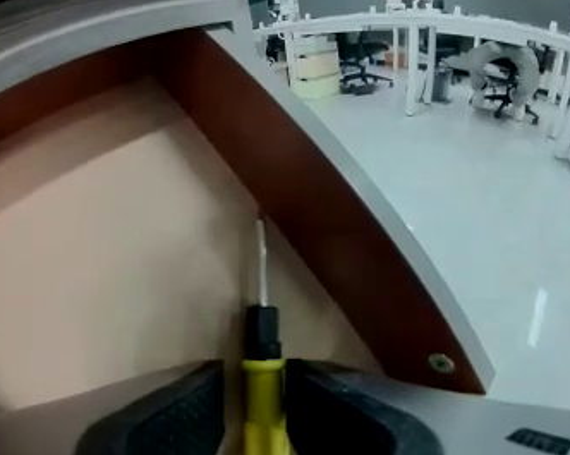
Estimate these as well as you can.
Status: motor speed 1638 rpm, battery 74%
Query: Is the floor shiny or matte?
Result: shiny, with light reflections
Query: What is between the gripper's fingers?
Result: a yellow and black screwdriver
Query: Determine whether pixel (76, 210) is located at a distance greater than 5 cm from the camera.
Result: Yes
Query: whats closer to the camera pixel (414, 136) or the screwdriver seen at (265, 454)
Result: The screwdriver seen at (265, 454) is closest.
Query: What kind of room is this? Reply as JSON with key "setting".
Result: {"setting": "office"}
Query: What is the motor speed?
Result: 1638 rpm
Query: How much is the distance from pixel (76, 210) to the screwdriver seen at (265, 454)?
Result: approx 13 cm
